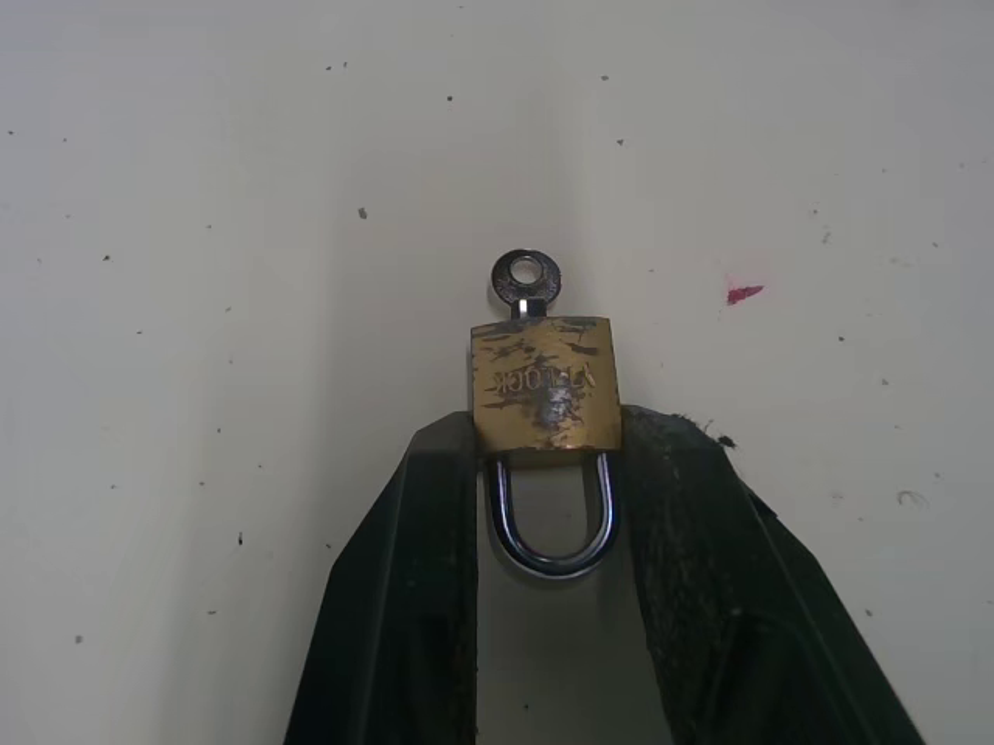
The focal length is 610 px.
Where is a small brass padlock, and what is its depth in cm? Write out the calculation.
Pixel: (547, 407)
Edge pixels: (474, 416), (620, 412)
Span in pixels = √((620 - 474)² + (416 - 412)²) = 146 px
Physical span ≈ 2.2 cm
Depth = focal length × physical span / span in pixels = 610 × 2.2 / 146 = 9.2 cm
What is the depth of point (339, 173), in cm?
12.4
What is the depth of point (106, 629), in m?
0.094
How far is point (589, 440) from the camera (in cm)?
9.0
